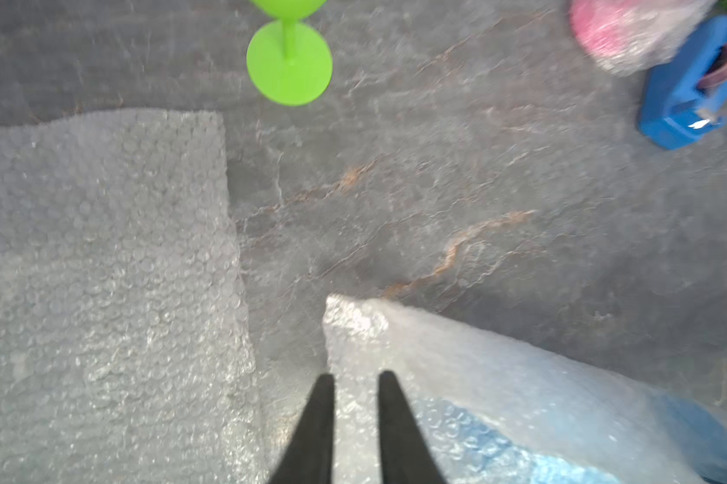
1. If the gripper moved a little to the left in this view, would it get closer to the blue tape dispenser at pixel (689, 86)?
no
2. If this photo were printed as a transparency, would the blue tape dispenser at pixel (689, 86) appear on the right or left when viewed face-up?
right
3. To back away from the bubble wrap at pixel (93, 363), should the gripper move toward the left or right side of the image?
right
